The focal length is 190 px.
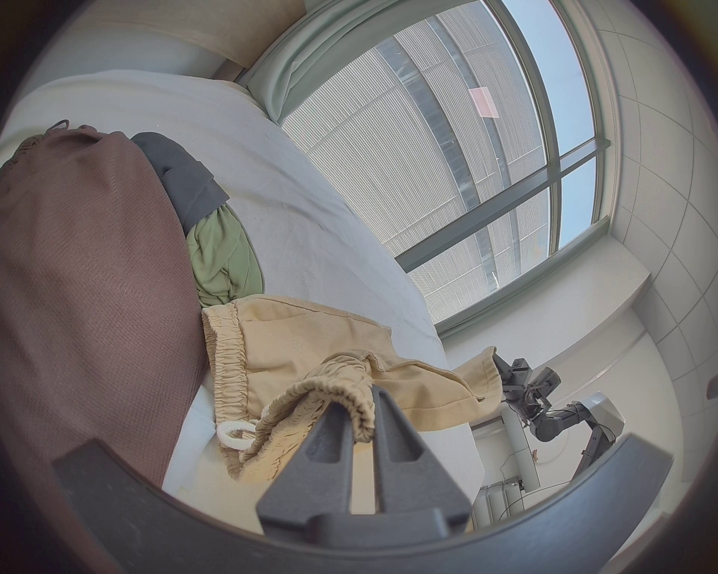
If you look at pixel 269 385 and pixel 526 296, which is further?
pixel 526 296

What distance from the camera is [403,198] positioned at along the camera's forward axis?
3.939ft

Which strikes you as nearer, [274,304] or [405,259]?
[274,304]

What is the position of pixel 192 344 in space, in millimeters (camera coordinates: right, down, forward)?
(-142, 48, 129)

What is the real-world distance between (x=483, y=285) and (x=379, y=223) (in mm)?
1323

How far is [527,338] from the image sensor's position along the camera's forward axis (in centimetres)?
149.6

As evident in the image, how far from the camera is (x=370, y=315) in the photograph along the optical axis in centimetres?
50.1

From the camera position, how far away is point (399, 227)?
1.355 m

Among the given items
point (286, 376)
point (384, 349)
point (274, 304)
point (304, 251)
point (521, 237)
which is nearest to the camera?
point (286, 376)

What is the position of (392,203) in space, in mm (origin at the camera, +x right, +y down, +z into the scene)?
(226, -566, 1222)

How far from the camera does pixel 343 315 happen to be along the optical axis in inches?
14.63

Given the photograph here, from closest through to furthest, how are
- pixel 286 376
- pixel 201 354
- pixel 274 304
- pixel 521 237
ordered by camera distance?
pixel 201 354, pixel 286 376, pixel 274 304, pixel 521 237

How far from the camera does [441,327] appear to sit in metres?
2.007

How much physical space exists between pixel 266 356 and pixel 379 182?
120.9 centimetres

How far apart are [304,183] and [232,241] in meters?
0.491

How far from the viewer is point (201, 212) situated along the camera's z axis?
0.163 metres

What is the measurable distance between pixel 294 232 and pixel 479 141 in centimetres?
140.0

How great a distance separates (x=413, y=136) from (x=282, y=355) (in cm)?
128.2

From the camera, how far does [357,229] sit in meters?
0.903

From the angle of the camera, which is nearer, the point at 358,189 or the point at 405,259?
the point at 358,189

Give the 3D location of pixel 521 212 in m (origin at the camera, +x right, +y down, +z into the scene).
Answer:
(1.380, -0.642, 1.273)

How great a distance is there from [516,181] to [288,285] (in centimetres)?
179.9

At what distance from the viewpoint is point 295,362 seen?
18.6 centimetres
